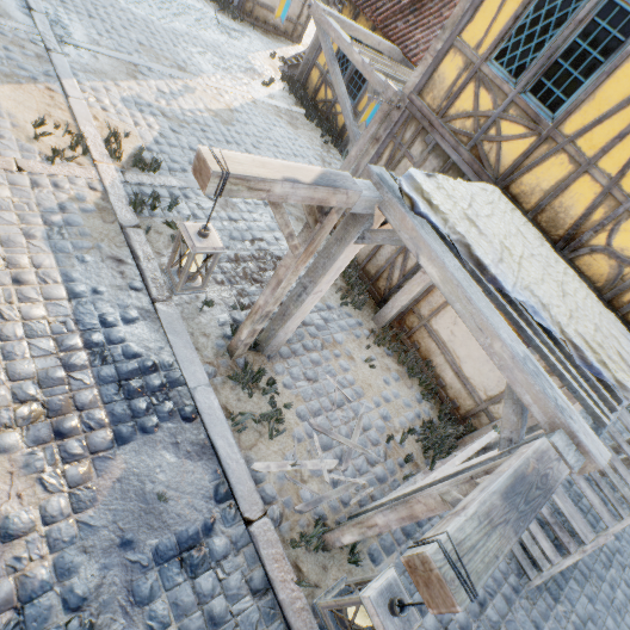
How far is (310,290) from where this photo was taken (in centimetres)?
474

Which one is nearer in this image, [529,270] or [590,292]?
[529,270]

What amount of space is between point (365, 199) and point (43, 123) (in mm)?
5612

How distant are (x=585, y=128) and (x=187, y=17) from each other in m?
12.3

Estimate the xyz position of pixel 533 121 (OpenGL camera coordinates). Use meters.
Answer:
(3.07, 2.70, -5.55)

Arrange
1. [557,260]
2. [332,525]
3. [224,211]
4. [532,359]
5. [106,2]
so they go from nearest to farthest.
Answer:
[532,359] < [332,525] < [557,260] < [224,211] < [106,2]

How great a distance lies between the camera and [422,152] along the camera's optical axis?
6900mm

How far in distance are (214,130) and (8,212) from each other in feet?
16.8

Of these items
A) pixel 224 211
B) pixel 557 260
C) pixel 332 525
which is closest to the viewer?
pixel 332 525

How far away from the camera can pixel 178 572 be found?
3.56 metres

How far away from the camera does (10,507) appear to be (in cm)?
325

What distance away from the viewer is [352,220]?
13.5 feet

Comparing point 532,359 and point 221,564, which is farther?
point 221,564

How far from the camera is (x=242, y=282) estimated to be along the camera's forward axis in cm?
642

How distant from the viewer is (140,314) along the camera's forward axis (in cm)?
508

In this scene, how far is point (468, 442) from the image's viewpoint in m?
6.39

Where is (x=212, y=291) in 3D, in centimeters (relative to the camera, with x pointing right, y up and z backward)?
(-159, 34, -596)

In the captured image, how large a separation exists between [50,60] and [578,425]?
1002cm

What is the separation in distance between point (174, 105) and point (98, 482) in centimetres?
811

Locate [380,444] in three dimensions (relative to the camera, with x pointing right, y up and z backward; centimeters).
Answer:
(100, -201, -578)

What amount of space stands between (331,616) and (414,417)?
463 cm

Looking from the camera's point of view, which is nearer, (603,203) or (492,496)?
(492,496)

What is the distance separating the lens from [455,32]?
20.4ft
